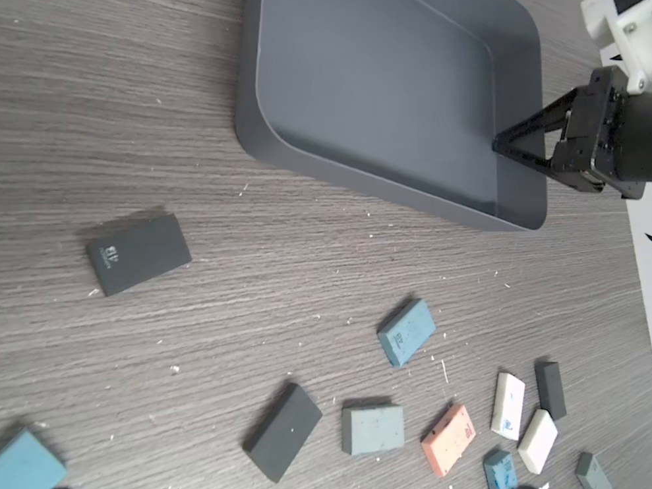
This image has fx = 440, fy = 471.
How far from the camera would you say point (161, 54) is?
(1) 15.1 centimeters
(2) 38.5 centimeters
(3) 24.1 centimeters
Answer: (3) 24.1 centimeters
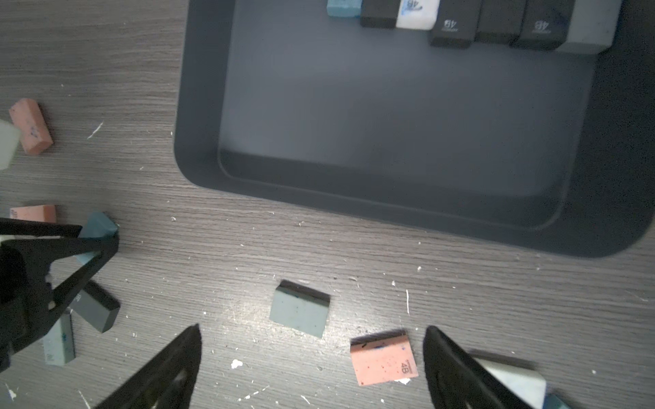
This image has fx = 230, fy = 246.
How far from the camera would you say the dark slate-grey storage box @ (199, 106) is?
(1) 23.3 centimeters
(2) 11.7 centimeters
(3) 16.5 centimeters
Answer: (3) 16.5 centimeters
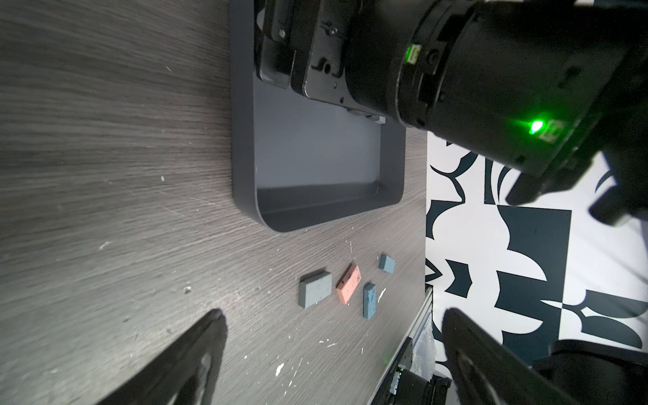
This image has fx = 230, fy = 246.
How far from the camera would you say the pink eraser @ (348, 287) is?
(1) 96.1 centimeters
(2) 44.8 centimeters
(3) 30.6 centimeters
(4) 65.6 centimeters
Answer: (3) 30.6 centimeters
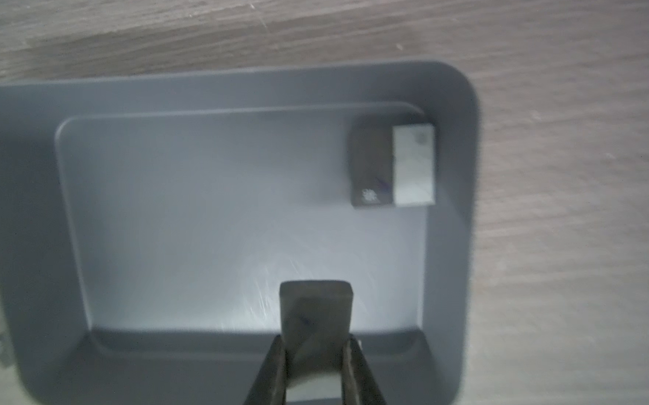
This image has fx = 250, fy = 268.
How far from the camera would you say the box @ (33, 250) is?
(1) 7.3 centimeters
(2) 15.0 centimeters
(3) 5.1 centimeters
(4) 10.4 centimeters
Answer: (2) 15.0 centimeters
